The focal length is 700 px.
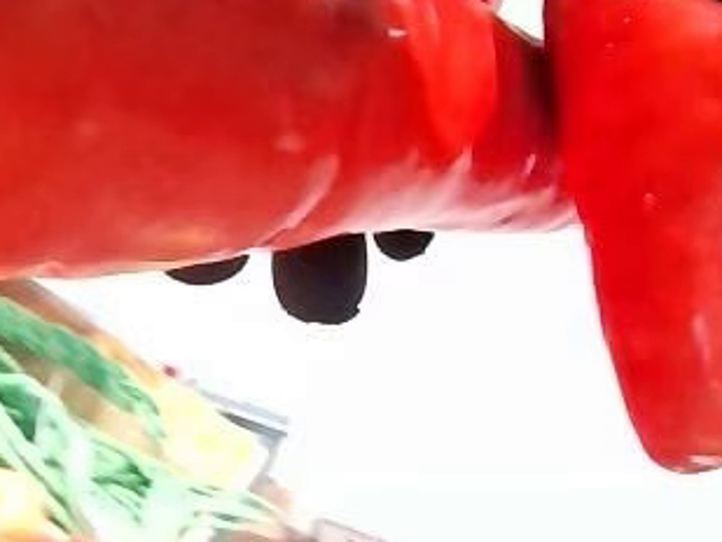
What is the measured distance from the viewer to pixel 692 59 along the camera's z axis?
108mm

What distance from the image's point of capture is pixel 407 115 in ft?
0.315

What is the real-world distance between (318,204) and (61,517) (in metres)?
0.507

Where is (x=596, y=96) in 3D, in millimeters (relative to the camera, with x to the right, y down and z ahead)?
(37, -28, 117)

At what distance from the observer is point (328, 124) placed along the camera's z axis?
82 millimetres

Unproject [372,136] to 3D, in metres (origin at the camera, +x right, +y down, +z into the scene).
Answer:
(0.001, -0.017, 0.091)

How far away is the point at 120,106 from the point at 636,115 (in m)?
0.085

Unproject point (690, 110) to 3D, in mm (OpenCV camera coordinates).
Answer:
(49, -24, 112)

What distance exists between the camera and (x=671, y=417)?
0.450 feet

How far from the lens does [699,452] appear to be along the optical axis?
14.1 centimetres

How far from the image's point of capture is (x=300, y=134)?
0.257ft

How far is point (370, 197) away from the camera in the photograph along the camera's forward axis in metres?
0.100

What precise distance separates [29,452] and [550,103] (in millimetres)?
514

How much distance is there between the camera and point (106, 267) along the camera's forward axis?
69 mm

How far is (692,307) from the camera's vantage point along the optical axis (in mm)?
125
